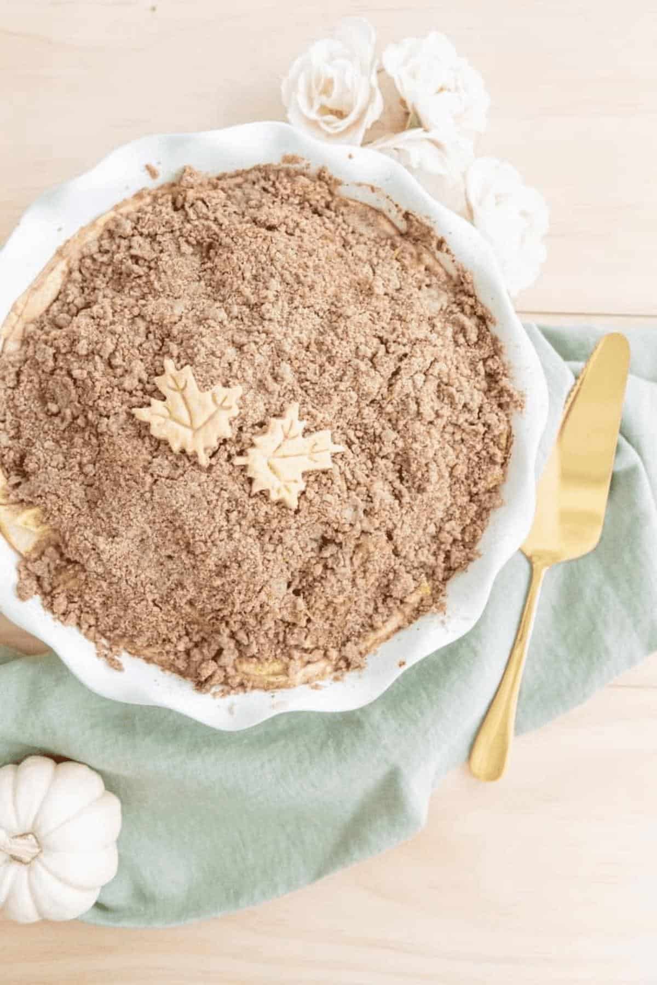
**Question:** Need depth of the gold pie server from the camera. Report lengths in mm. Tell me briefly.
**Answer:** 750 mm.

**Question:** How far does the camera sit from the white fabric rose seen at (508, 219) (mm)? Tell me briefly.
**Answer:** 724 mm.

**Question:** depth from camera for the pie crust leaf cutout seen at (190, 413)
Report lengths in mm. Tell me briefly.
**Answer:** Depth: 616 mm.

**Question:** I'd like to know which is nearer the camera: point (295, 501) or point (497, 759). Answer in a sentence.
**Answer:** Point (295, 501) is closer.

**Question:** Check if point (571, 279) is closer to camera than point (392, 361).
**Answer:** no

**Question:** How far do you reckon the gold pie server seen at (560, 521) is from point (295, 501) (mm)? Tell me briefly.
**Answer:** ~191 mm

